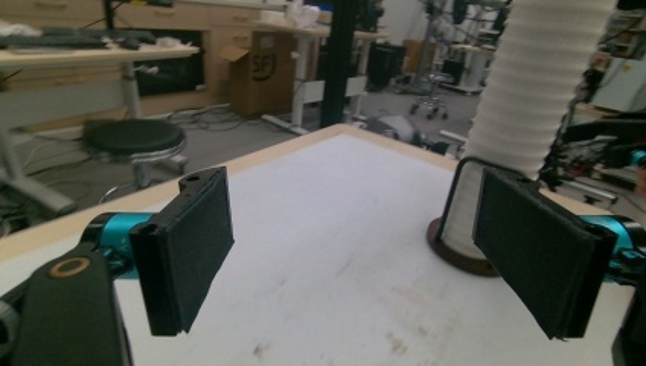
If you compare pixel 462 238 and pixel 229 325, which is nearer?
pixel 229 325

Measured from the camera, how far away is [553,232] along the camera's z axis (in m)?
0.07

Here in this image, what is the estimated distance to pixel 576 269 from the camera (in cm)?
6.6

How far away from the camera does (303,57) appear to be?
222.4cm

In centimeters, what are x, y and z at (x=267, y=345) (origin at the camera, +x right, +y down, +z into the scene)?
(-4.6, 13.3, 26.9)

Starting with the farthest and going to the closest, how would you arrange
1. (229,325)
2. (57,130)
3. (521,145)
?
(57,130)
(521,145)
(229,325)

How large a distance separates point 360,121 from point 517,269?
2.80 metres

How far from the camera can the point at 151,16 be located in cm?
223.0

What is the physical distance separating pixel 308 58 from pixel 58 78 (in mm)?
1471

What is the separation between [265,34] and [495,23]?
3205 mm

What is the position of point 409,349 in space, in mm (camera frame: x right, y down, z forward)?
(73, 142, 279)

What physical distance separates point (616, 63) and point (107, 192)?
226.53 inches

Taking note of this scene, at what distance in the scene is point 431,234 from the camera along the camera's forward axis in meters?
0.41

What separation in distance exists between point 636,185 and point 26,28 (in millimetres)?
3480

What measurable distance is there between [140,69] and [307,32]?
0.98 metres

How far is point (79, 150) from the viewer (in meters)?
1.90

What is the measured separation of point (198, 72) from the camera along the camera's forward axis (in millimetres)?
2655

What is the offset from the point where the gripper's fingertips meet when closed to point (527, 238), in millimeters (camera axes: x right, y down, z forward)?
(41, 7, -32)

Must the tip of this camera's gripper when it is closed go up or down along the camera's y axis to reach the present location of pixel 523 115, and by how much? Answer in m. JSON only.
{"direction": "up", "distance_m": 0.070}

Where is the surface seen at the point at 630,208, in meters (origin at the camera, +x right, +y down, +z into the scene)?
(1.843, 0.155, 1.973)

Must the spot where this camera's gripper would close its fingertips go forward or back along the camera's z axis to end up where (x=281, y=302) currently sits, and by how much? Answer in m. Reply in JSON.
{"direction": "forward", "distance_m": 0.195}

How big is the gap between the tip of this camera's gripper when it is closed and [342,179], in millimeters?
430

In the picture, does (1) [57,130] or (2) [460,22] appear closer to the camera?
(1) [57,130]

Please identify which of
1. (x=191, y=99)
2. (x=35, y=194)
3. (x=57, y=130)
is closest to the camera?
(x=35, y=194)

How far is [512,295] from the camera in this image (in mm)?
350

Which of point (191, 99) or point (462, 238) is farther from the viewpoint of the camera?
point (191, 99)

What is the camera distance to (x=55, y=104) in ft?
4.99
